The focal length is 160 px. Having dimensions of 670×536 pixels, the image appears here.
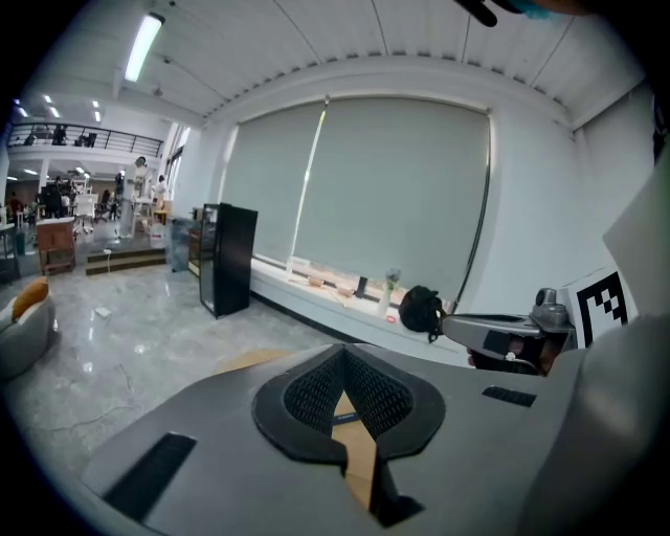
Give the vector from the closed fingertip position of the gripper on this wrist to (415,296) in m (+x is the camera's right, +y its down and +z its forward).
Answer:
(0.577, 0.187, 1.044)

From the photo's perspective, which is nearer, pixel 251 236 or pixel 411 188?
pixel 411 188

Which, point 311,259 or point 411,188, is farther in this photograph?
point 311,259

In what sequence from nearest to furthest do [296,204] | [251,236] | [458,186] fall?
[458,186], [251,236], [296,204]

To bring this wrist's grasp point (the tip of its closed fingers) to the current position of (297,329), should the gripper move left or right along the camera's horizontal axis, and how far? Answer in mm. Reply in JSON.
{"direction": "left", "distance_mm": 412}

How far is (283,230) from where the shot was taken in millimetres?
1713

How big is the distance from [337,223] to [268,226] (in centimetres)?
90.1

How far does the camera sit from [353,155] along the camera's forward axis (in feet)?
4.331

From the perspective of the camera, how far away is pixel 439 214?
1.149 m

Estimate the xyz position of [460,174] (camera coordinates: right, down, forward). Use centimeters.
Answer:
(100.5, -77.0, 102.6)

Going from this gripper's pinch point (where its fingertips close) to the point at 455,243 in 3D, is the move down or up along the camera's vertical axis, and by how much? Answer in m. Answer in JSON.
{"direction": "up", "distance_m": 0.241}

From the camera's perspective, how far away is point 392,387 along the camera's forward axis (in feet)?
0.227

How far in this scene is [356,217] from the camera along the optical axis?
1.398 metres

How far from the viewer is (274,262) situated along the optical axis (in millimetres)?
1913

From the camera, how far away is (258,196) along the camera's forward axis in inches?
70.72

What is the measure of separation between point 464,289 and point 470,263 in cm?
23.0

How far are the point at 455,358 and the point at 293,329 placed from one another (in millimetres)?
1469

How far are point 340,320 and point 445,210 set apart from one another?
1.303 metres

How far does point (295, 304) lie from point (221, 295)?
27.66 inches

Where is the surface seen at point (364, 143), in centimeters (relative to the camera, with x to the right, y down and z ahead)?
(23.3, -115.1, 126.4)

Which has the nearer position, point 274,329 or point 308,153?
point 274,329

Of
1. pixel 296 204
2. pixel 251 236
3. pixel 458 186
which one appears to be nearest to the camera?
pixel 458 186

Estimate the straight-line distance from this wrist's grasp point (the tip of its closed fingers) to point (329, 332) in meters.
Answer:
1.452

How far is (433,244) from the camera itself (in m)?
1.201

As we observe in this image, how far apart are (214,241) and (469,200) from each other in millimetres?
2124

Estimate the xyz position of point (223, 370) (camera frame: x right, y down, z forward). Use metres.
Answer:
(-0.406, 0.364, 0.419)

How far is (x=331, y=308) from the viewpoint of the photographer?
1377mm
